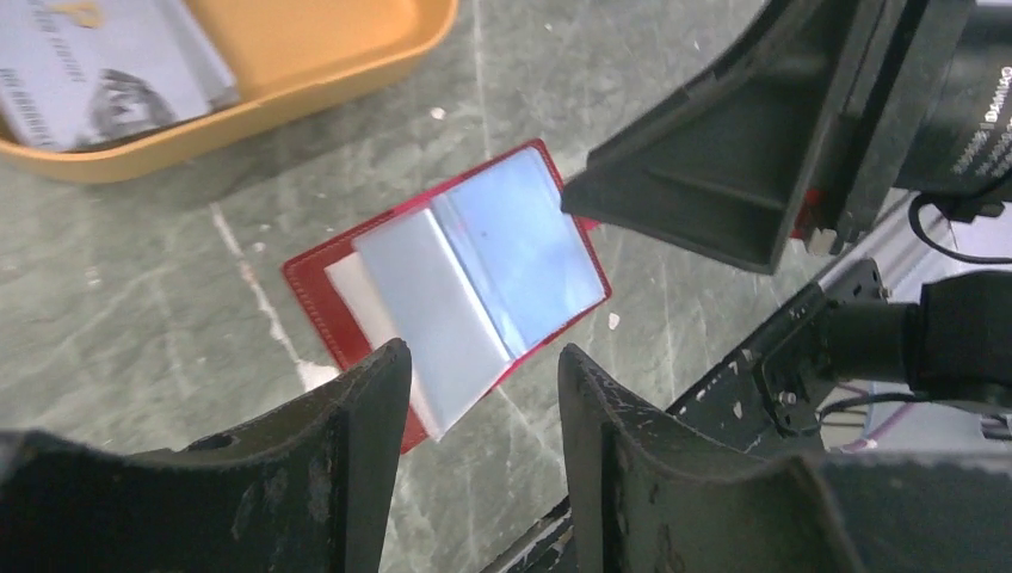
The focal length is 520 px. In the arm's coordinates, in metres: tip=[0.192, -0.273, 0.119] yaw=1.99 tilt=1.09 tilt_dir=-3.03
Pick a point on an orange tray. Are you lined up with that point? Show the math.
Orange tray: pixel (314, 53)
Spot straight below the gripper: (370, 349)
Gap right in the picture ≈ -0.036 m
Gap up in the picture ≈ 0.133 m
Picture right, in the arm's axes = (cos(yaw), sin(yaw)) = (cos(1.99), sin(1.99)) = (-0.407, 0.913)
Picture up, in the arm's axes = (-sin(yaw), cos(yaw)) = (-0.913, -0.407)
Move = gap right × picture right + gap up × picture up = -0.036 × (-0.407, 0.913) + 0.133 × (-0.913, -0.407) = (-0.107, -0.087) m
Goal = tip + move = (0.192, -0.273) + (-0.107, -0.087) = (0.085, -0.360) m
Length of the move = √((-0.107)² + (-0.087)²) = 0.138 m
Lined up (within 0.02 m)? 0.138 ≥ 0.02, so no
